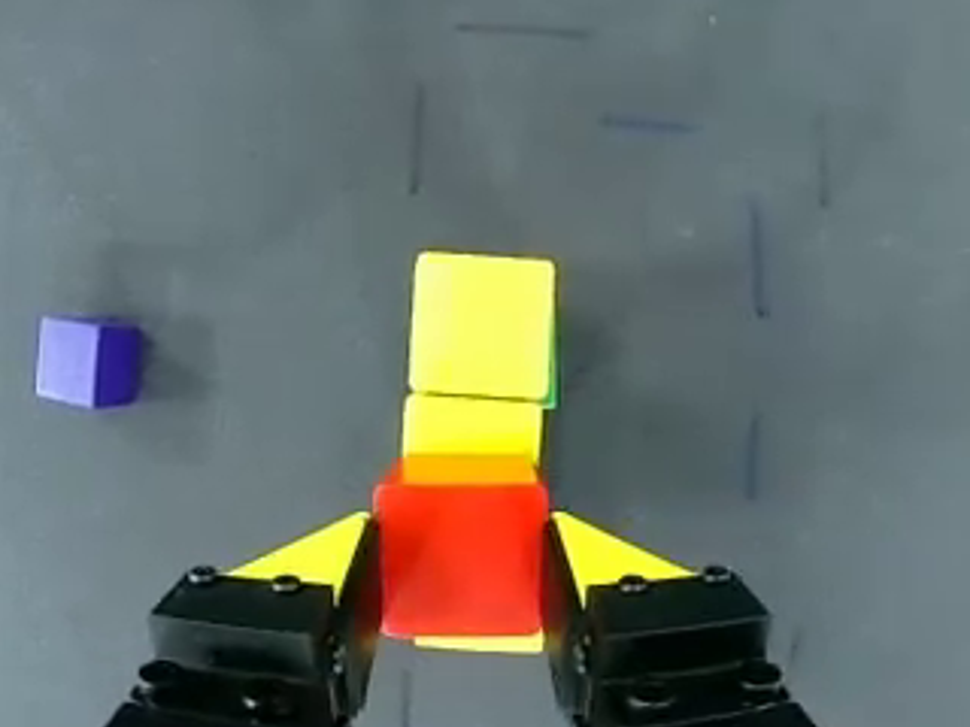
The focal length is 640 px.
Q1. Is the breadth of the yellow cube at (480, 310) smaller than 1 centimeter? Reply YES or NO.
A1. NO.

